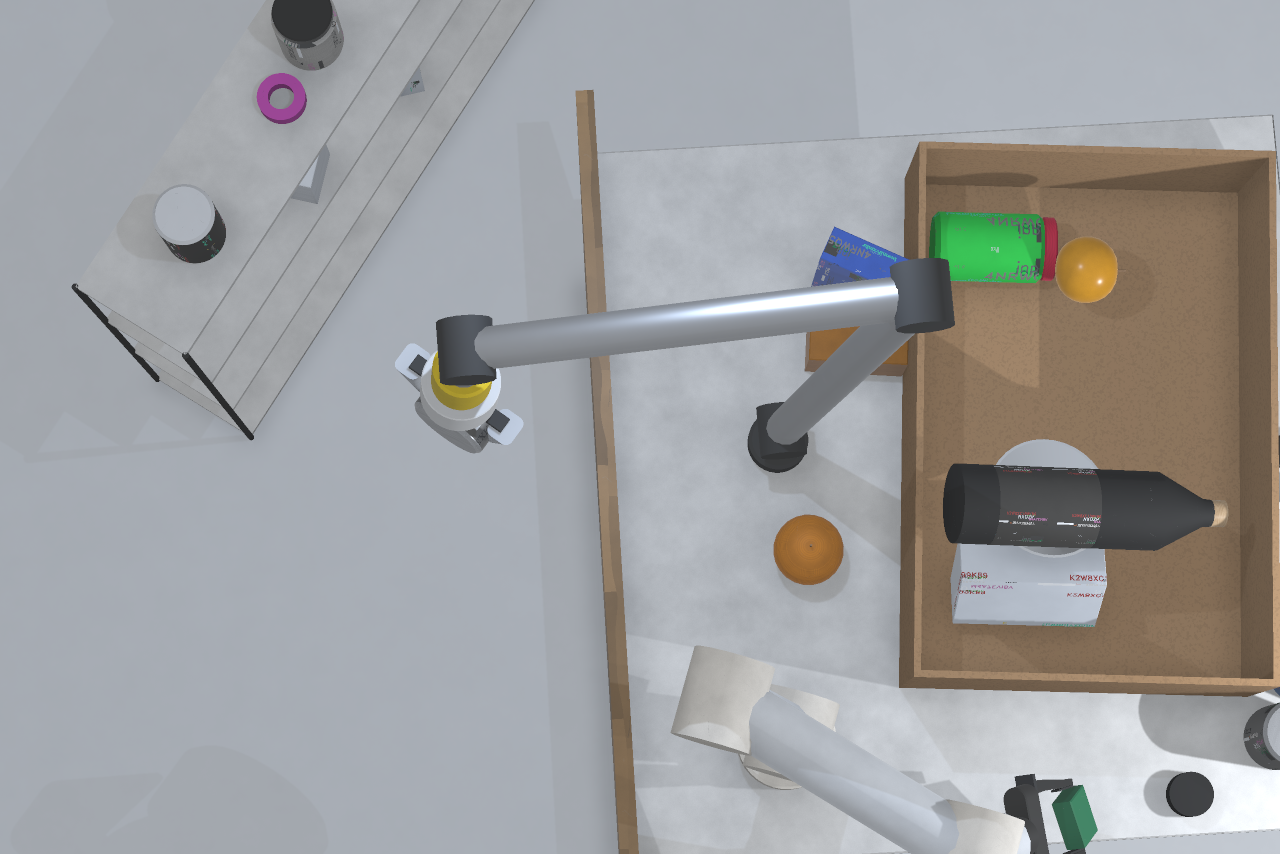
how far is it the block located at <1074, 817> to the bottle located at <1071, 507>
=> ~0.34 m
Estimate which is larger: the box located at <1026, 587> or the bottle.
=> The bottle
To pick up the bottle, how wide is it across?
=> ~0.09 m
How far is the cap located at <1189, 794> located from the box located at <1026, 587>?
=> ~0.31 m
